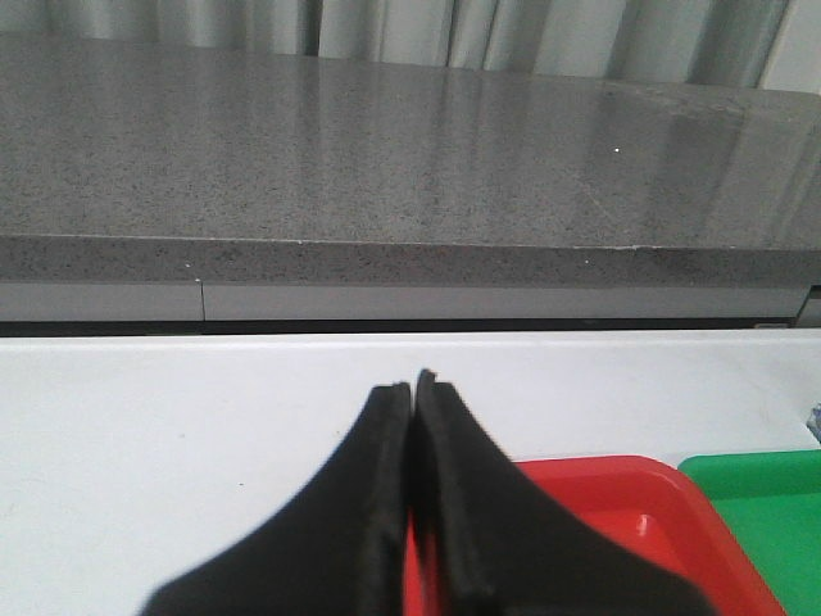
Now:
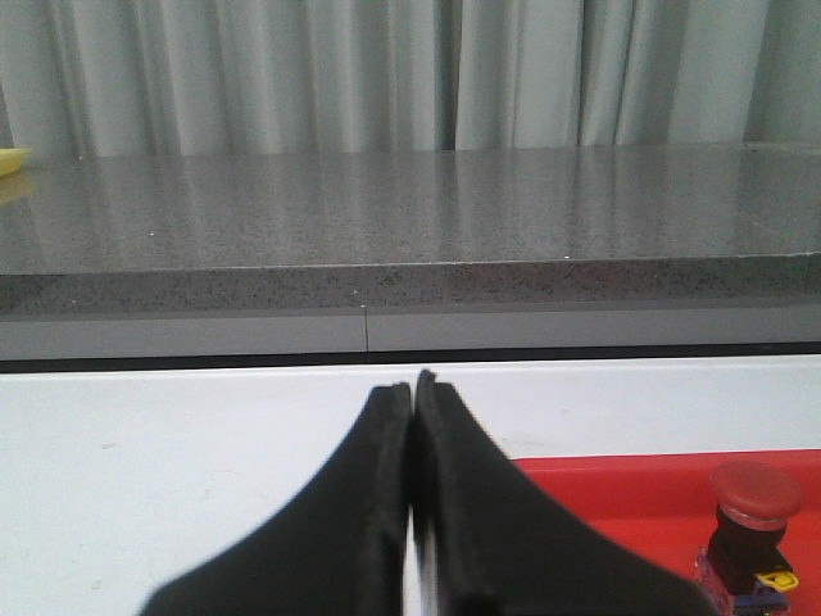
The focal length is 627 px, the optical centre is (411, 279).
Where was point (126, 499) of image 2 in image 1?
out of view
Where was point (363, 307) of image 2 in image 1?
[197, 280]
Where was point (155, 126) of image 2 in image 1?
out of view
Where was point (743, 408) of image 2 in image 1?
[559, 394]
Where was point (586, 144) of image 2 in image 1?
[455, 65]
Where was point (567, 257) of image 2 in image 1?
[416, 239]
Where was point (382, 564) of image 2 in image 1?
on the gripper
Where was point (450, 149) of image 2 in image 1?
[313, 55]
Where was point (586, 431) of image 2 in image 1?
hidden
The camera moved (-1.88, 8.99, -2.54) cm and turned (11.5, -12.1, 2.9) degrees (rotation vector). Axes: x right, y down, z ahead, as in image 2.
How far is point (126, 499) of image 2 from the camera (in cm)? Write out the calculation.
Match in image 1: out of view, so can't triangulate
Depth by eye: about 41.6 cm
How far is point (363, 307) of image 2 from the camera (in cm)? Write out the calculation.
Match in image 1: (197, 280)
Lens distortion: small
Without the rotation = (197, 280) rotated by (-11.5, 12.1, -2.9) degrees = (338, 412)
Shift in y = 412 - 307 = 105 px
Pixels from centre = 412 - 279 = 133 px
Depth = (focal length * move down - pixels from centre * move ahead) / shift = (627 * 8.99 - 133 * (-2.54)) / 105 = (5636.73 - (-337.82)) / 105 = 5974.55 / 105 = 56.9 cm
